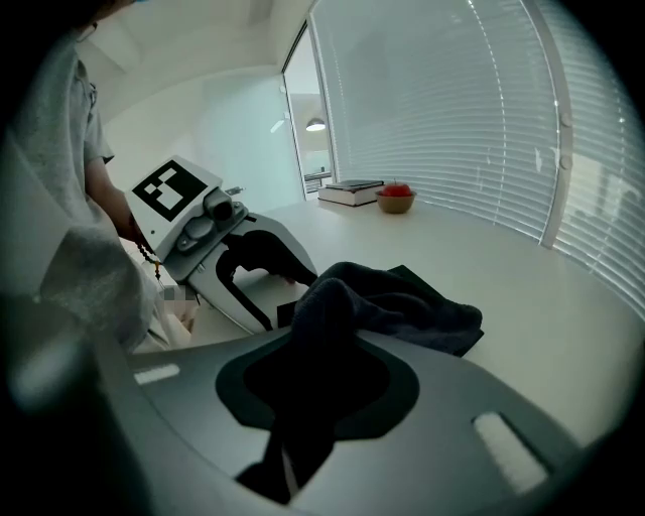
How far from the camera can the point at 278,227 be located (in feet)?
0.57

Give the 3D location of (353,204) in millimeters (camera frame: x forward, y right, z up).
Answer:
(489, 98, 163)

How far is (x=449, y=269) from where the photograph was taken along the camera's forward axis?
0.18 metres

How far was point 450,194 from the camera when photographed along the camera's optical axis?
1.326ft

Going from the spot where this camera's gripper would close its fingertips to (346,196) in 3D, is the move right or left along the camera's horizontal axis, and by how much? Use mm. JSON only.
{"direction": "right", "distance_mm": 85}

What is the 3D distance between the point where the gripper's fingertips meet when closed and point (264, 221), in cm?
12.7

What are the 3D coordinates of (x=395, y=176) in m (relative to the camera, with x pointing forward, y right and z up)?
(0.592, 0.315, 0.335)

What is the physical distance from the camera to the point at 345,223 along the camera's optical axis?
37.4 cm

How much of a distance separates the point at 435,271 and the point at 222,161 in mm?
1980

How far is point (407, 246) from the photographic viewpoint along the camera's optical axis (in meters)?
0.24

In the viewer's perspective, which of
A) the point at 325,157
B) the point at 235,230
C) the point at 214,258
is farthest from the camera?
the point at 325,157

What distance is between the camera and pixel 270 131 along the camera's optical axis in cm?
141.6

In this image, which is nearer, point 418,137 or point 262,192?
point 418,137

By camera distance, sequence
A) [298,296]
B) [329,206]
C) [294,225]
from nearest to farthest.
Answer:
[298,296] < [294,225] < [329,206]

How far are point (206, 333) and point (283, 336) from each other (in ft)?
0.47

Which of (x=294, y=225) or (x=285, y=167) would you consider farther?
(x=285, y=167)

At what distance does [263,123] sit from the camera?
1344 millimetres

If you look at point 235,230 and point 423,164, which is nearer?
point 235,230

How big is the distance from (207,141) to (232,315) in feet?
6.59

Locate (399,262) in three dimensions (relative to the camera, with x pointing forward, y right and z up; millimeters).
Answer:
(208, 111, -14)

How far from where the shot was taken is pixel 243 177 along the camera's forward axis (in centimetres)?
149.0

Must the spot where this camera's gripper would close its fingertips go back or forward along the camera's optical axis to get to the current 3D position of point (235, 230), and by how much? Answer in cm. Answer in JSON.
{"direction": "forward", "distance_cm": 4.3}

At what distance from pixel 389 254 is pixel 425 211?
285mm

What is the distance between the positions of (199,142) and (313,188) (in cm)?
155.0

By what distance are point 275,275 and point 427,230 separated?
1.019 feet

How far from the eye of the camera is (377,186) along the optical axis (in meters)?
0.50

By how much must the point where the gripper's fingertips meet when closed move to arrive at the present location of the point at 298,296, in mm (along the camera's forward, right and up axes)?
(70, -23, 1)
